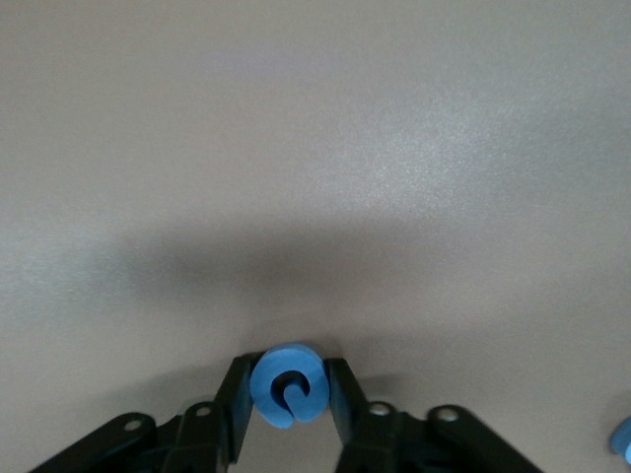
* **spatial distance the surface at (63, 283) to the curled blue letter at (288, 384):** 100 millimeters
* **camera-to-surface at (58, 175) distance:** 151 millimeters
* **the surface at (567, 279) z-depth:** 141 millimeters
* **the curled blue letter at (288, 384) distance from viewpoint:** 141 millimeters
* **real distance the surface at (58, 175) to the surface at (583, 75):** 202 millimeters
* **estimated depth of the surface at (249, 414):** 142 millimeters
